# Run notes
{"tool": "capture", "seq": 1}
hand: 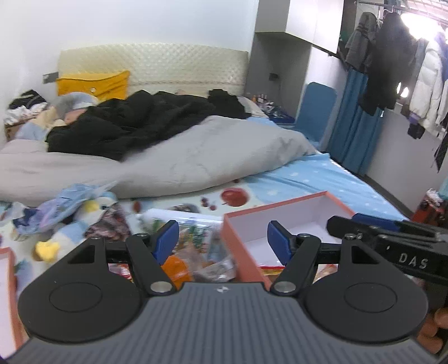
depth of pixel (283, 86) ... 201.7 cm
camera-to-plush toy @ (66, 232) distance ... 32.3 cm
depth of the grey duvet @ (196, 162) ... 68.1 cm
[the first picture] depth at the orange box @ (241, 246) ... 36.3 cm
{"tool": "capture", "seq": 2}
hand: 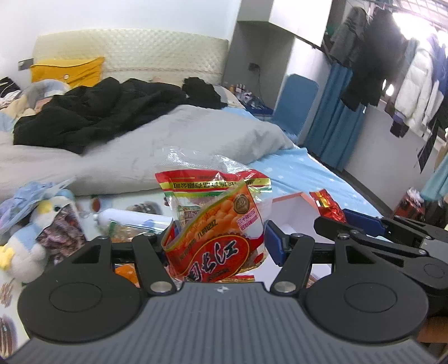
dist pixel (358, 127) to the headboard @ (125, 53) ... 237.2 cm
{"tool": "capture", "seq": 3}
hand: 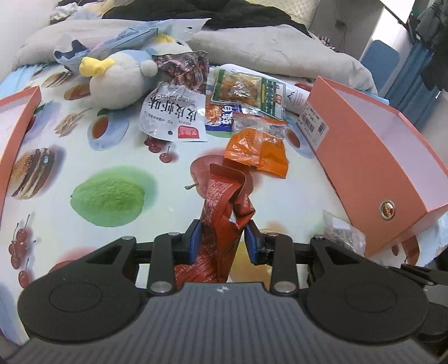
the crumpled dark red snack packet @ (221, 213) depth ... 13.6 cm
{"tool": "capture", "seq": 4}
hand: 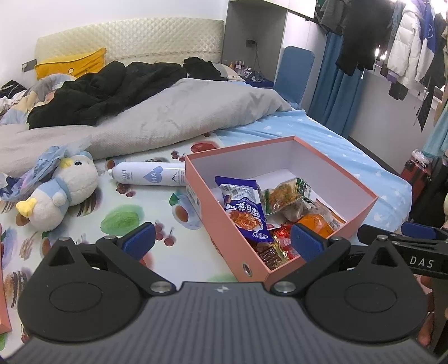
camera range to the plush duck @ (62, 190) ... 35.3 cm
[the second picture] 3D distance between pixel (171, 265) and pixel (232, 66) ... 213.7 cm
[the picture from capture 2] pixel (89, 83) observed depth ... 124.3 cm
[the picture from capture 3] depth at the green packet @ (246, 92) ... 36.5 cm
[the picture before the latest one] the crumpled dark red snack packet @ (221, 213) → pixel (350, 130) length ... 24.8 cm
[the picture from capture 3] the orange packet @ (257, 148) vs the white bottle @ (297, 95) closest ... the orange packet
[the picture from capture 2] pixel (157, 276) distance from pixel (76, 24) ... 199.9 cm
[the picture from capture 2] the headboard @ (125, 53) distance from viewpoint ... 137.5 cm
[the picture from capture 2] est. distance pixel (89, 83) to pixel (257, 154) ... 136.5 cm
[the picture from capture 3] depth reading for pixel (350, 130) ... 26.5 cm
